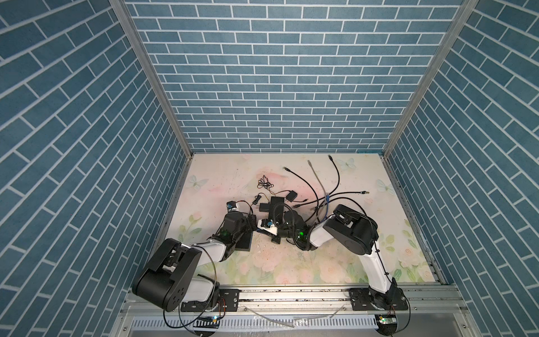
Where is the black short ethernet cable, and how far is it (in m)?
(285, 168), 1.161 m
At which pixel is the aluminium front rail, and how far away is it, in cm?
(237, 301), 74.6 cm
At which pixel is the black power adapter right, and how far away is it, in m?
(292, 195), 1.040 m
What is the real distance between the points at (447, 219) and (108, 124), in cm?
129.2
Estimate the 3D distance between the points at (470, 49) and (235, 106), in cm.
95.4
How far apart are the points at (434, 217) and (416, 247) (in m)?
0.151
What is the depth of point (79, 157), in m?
0.581
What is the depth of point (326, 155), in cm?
124.2
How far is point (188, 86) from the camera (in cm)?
95.7
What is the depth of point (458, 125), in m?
0.773
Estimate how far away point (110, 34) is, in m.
0.688
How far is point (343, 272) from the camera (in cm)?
82.3
